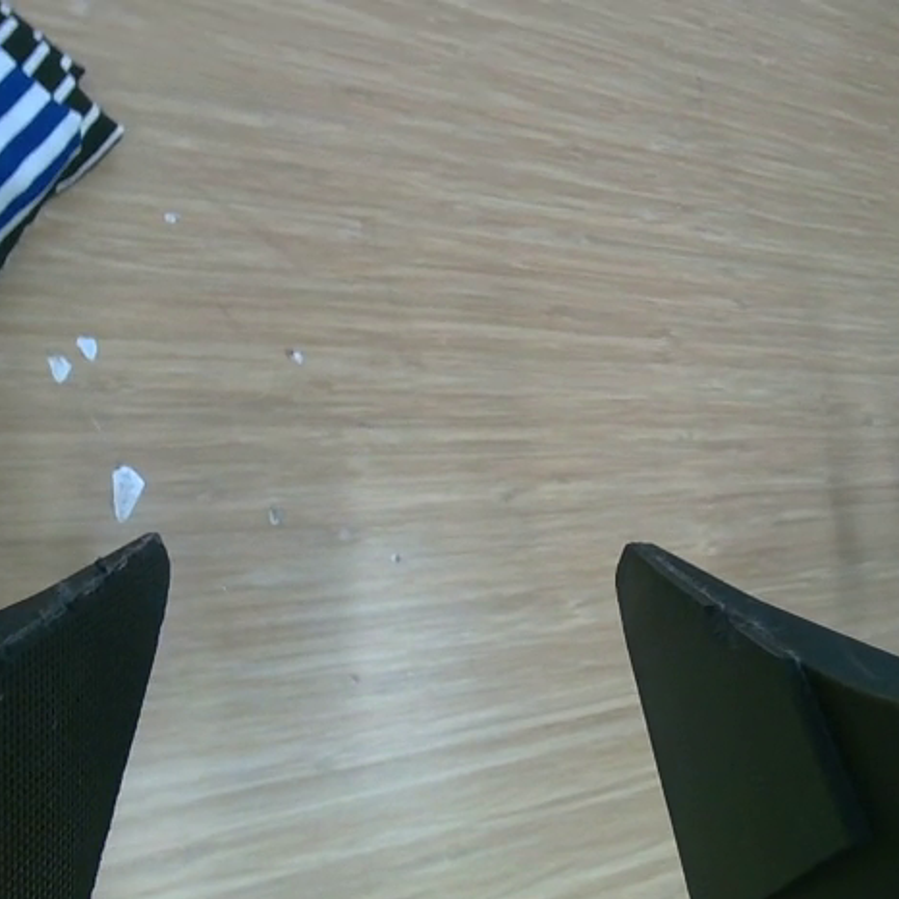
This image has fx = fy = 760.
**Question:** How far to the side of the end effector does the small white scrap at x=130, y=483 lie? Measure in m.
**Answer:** left: 0.083 meters

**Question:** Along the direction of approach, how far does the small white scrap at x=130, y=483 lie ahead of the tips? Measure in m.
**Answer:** approximately 0.062 meters

